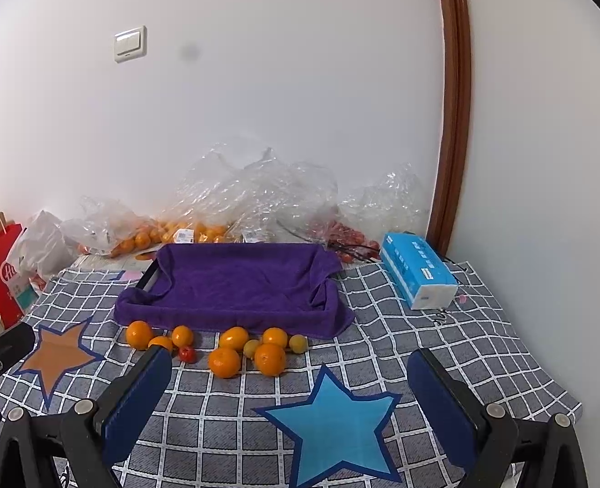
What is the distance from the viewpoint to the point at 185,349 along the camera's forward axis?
33.1 centimetres

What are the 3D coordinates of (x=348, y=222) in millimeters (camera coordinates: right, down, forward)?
(113, -50, 645)

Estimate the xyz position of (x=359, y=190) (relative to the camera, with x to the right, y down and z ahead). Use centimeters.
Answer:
(14.9, -13.7, 68.8)

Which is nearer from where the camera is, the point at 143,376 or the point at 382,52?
the point at 143,376

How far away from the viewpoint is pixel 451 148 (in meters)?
0.61

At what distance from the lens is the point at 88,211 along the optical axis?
461mm

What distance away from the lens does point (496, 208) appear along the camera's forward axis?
50.1cm

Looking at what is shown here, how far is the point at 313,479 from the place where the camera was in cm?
20.1

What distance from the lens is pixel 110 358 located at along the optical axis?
0.31m

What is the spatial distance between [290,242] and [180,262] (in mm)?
232

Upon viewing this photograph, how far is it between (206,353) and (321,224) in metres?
0.33

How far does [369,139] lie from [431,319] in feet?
1.45

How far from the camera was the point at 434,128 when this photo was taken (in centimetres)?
62.5

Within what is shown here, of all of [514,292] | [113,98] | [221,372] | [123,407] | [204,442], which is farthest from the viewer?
[113,98]

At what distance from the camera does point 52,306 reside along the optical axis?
0.39 m

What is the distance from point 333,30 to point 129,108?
515mm

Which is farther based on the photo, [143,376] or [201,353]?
[201,353]

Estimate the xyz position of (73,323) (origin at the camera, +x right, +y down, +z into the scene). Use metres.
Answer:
(-0.396, 0.130, 0.357)

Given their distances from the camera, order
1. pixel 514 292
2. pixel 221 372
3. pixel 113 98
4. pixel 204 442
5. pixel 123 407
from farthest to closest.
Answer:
1. pixel 113 98
2. pixel 514 292
3. pixel 221 372
4. pixel 204 442
5. pixel 123 407

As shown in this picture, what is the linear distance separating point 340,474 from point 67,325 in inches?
18.91

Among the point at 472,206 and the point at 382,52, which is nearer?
the point at 382,52

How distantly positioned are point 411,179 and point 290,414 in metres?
0.53

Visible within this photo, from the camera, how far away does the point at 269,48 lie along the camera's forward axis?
0.52m
